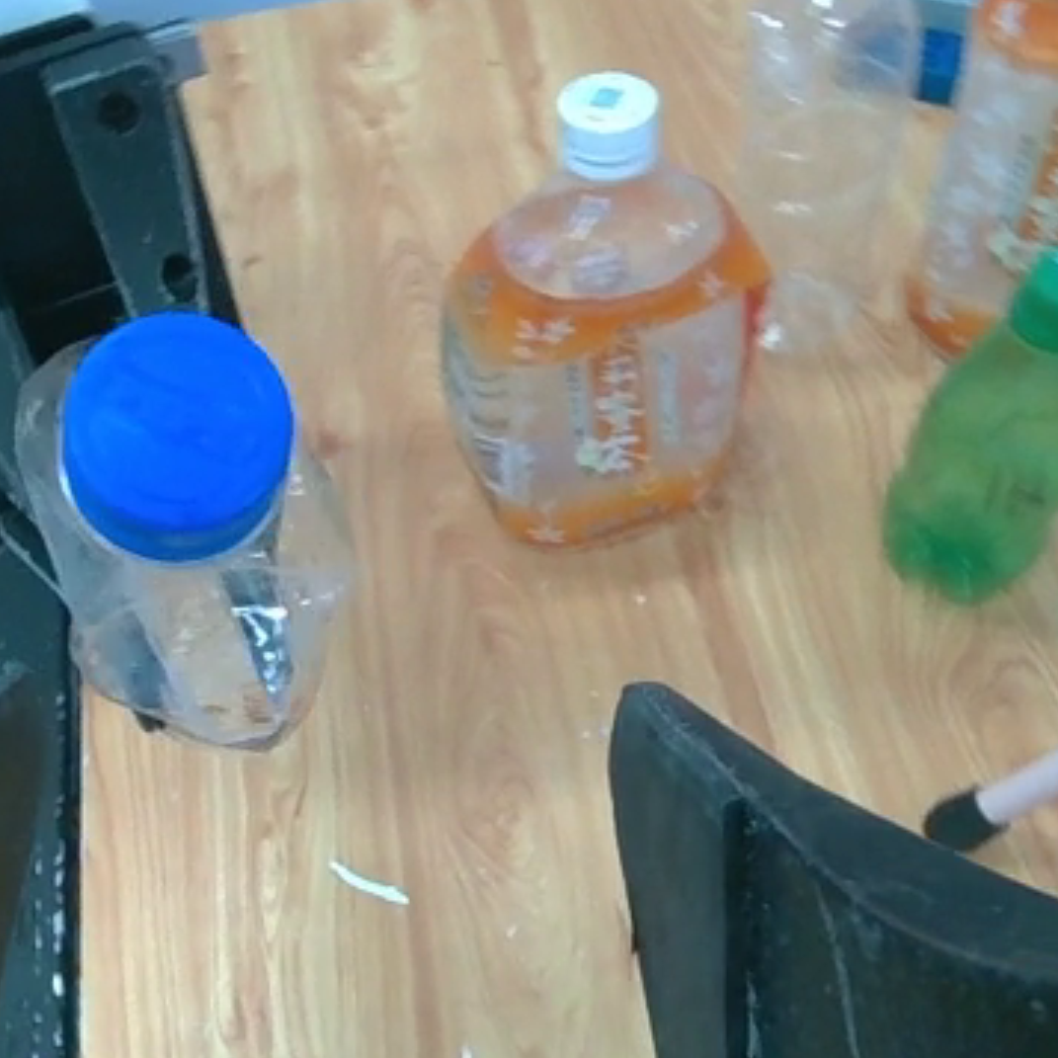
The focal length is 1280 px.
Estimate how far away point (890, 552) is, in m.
0.52
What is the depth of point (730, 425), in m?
0.51
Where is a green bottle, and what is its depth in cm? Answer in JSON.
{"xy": [1017, 422], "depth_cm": 41.9}
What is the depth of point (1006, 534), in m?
0.46
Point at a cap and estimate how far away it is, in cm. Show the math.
Location: (179, 422)
Opposite edges: (177, 312), (177, 561)
Apparent span = 561 − 312 = 249 px
Real span ≈ 3.2 cm
Distance = focal length × real span / apparent span = 1280 × 3.2 / 249 = 16.4 cm
